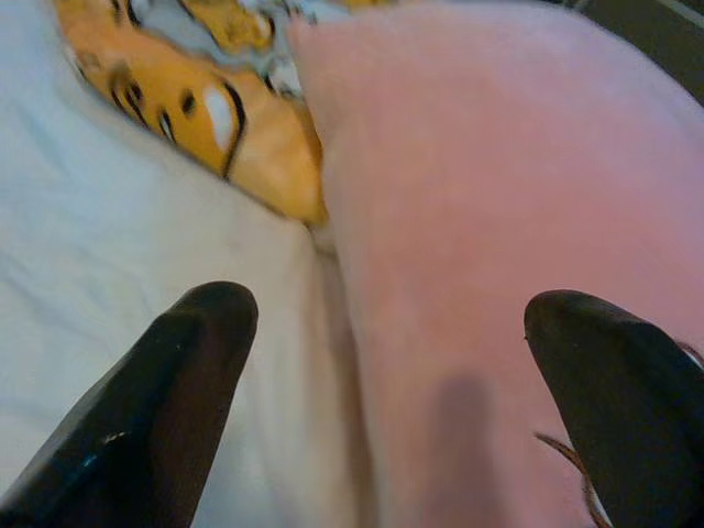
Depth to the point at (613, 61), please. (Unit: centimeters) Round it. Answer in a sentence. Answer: Its depth is about 27 centimetres.
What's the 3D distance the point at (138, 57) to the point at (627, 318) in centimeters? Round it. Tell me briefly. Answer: Close to 36 centimetres.
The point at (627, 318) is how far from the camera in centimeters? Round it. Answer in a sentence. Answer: The point at (627, 318) sits about 8 centimetres away.
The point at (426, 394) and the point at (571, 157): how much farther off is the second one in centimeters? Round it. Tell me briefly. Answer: Just about 4 centimetres.
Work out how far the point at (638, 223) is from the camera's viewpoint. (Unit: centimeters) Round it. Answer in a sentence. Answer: The camera is 19 centimetres from the point at (638, 223).
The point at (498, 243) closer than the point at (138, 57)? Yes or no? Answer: Yes
